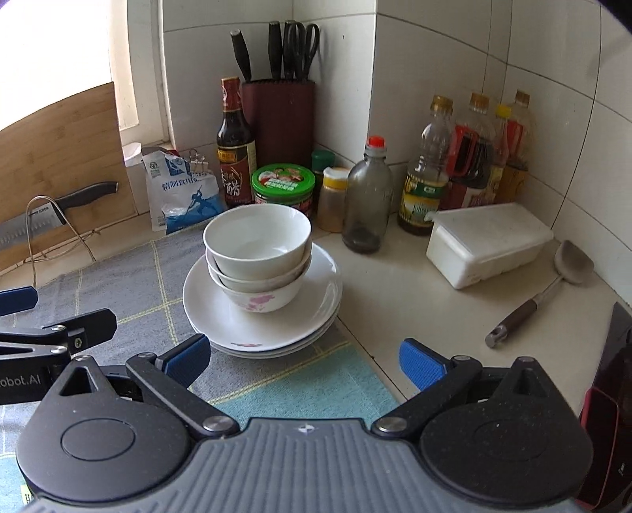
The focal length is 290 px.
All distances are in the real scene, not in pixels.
[INFO] d(the point at <152, 64>, the point at <170, 244>): 388 millimeters
[INFO] the point at <227, 355> depth (from camera): 299 millimeters
[INFO] the point at <322, 298> depth from viewpoint: 332 millimeters
[INFO] viewer distance to the point at <170, 244>: 446 millimeters
[INFO] est. distance the point at <127, 181> to the point at <227, 355>: 339 millimeters
[INFO] the point at <152, 64> camera range: 423 millimeters
[INFO] distance from camera to the point at <316, 215>: 497 millimeters
